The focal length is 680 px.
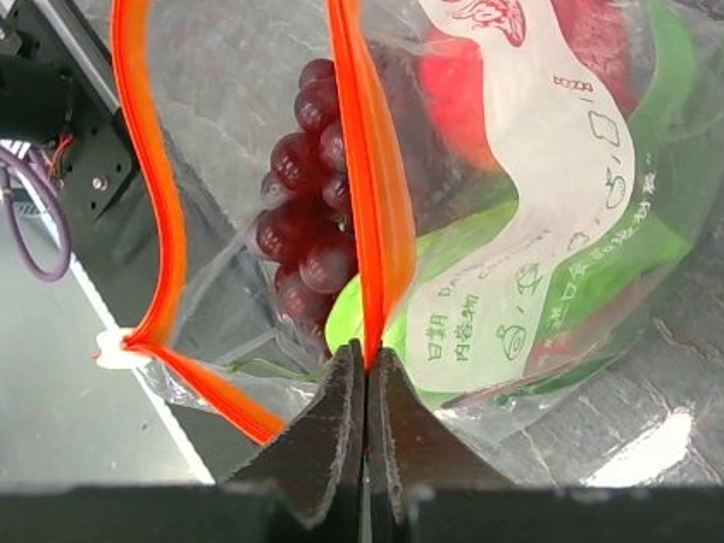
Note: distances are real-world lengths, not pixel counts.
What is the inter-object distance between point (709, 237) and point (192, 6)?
0.36m

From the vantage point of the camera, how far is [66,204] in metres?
0.55

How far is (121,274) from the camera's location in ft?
1.70

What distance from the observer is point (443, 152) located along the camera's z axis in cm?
18.4

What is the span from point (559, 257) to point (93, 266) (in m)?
0.43

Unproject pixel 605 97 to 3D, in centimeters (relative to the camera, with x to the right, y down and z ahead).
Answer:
(7.0, -5.0, 19.1)

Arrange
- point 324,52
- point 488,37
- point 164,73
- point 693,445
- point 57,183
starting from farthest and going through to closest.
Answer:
point 57,183 > point 164,73 > point 324,52 > point 693,445 > point 488,37

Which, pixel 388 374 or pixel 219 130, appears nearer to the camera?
pixel 388 374

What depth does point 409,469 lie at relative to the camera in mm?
82

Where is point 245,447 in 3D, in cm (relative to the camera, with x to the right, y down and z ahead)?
(-7.9, 12.0, 46.1)

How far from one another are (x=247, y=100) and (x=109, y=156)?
130mm

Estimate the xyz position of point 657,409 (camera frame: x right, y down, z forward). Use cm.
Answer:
(14.5, 6.8, 32.7)

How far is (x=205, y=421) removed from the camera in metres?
0.48

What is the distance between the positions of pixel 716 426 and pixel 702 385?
20mm

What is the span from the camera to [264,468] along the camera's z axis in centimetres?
8.4

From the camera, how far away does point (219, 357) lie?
0.47 m

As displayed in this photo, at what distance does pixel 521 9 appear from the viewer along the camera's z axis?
180 millimetres

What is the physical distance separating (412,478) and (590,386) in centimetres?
28.9

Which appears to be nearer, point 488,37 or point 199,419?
point 488,37

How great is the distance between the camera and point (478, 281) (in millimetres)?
182

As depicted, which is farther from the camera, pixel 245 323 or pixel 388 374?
pixel 245 323

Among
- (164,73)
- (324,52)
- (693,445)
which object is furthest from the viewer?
(164,73)

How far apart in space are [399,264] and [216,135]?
13.91 inches
